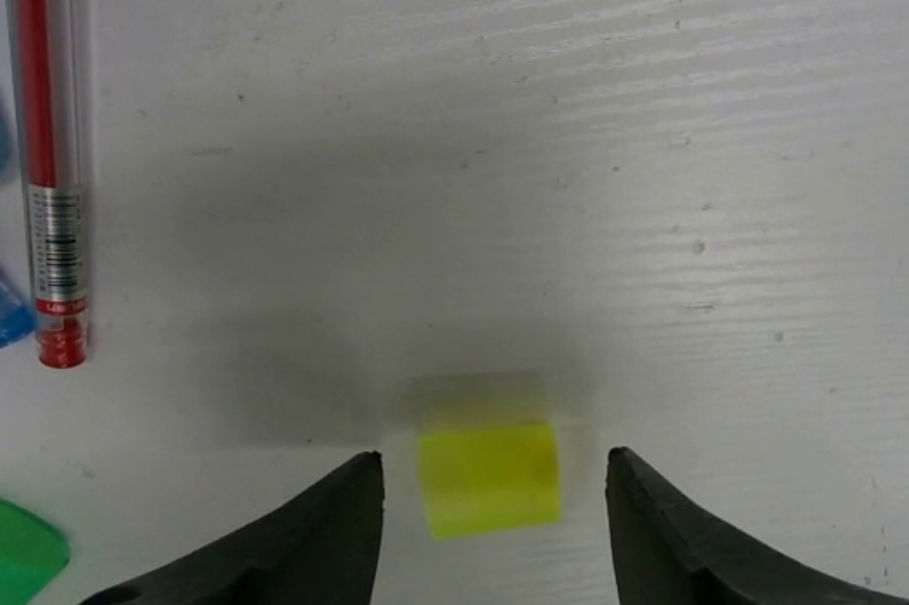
left or right for the green cap at pixel 16,552
Options: left | right
Answer: left
